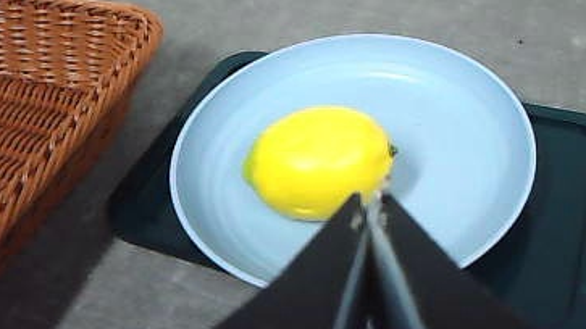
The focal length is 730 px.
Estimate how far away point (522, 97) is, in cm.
47.1
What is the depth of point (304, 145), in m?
0.366
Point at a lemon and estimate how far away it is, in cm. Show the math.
Pixel: (320, 160)
Edges: (257, 191), (383, 129)
Span in the image = √((383 - 257)² + (191 - 129)²) = 140 px
Actual span ≈ 7.2 cm
Distance from the camera = focal length × actual span / span in the image = 730 × 7.2 / 140 = 37.5 cm
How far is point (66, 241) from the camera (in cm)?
40.2
